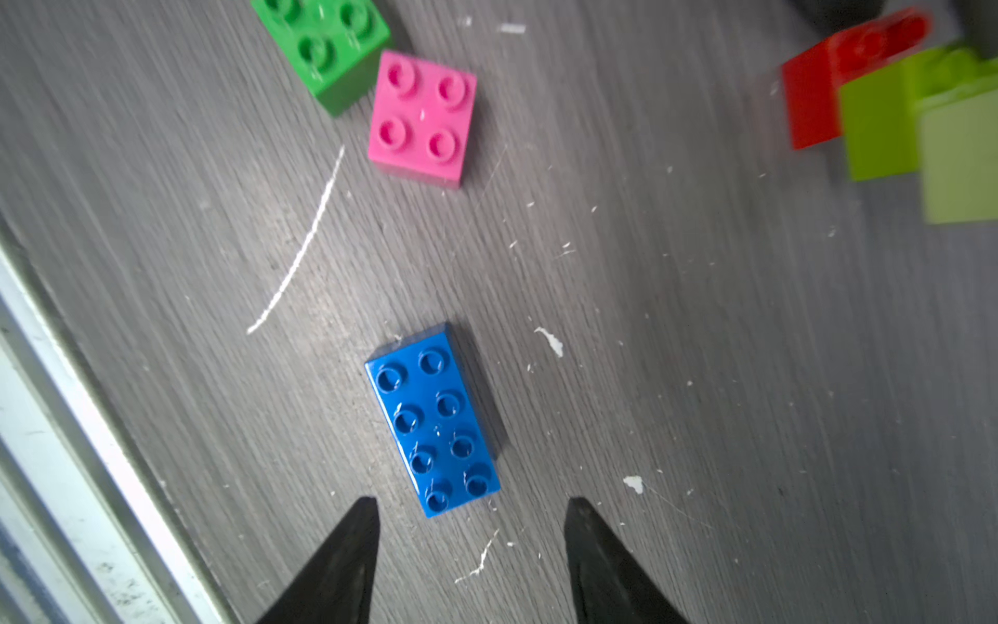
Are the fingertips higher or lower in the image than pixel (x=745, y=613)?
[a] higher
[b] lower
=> [a] higher
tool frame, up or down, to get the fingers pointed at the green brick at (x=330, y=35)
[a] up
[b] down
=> [a] up
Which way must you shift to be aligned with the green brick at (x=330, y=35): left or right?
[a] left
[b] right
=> [a] left
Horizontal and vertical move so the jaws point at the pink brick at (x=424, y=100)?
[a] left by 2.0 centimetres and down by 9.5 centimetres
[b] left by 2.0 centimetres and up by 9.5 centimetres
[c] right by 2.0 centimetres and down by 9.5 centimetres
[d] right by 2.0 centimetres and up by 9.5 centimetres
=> [b] left by 2.0 centimetres and up by 9.5 centimetres
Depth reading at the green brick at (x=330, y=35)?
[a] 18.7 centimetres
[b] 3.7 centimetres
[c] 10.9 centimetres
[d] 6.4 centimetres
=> [c] 10.9 centimetres
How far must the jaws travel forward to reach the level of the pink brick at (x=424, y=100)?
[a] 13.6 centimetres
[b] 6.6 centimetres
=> [b] 6.6 centimetres
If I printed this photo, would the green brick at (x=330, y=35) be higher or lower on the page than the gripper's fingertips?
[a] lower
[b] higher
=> [b] higher
